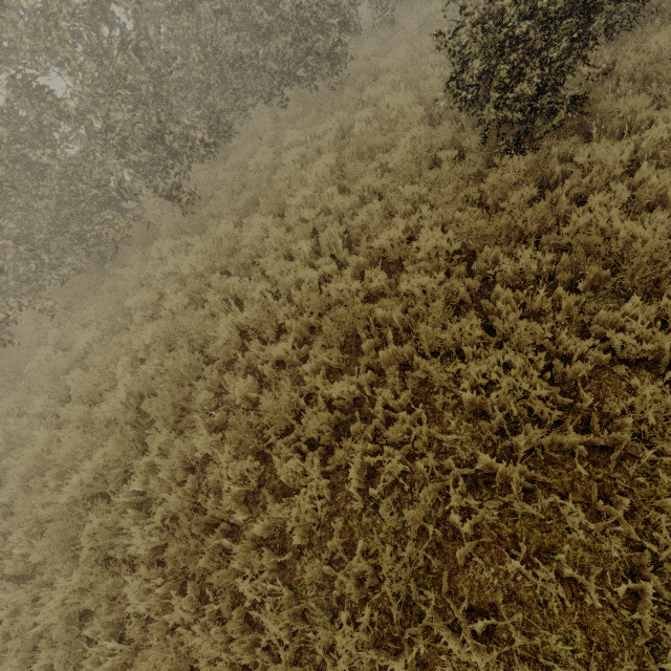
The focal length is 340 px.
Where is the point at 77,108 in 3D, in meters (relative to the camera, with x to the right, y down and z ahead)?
(-6.02, -5.29, 7.82)

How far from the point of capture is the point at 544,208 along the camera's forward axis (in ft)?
16.1

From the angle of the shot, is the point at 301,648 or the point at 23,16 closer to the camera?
the point at 301,648

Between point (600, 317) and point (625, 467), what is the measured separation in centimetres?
173

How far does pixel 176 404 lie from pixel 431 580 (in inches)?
169

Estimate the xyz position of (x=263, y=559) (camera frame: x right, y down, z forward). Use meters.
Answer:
(-0.80, 2.50, 3.75)

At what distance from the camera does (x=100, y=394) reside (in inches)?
283

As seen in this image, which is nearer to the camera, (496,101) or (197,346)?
(496,101)

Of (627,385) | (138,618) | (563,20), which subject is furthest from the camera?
(563,20)

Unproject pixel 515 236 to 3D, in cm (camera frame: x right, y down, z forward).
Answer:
(266, -147, 497)

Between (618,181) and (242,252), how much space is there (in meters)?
6.78

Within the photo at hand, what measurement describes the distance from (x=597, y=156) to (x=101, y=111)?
10.0m

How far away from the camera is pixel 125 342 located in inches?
297

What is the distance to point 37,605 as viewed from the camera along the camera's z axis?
452 centimetres

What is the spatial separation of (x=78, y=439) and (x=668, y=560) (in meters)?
7.51

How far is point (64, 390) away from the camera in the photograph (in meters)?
7.38

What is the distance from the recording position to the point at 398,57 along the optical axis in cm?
1032

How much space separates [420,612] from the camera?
323 centimetres

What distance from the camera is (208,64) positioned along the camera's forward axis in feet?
28.5

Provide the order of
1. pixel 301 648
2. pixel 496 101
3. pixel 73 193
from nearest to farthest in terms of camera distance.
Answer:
1. pixel 301 648
2. pixel 496 101
3. pixel 73 193

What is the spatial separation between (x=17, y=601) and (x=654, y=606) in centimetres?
754

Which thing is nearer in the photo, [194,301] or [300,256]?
[300,256]

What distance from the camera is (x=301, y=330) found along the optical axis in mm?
5777
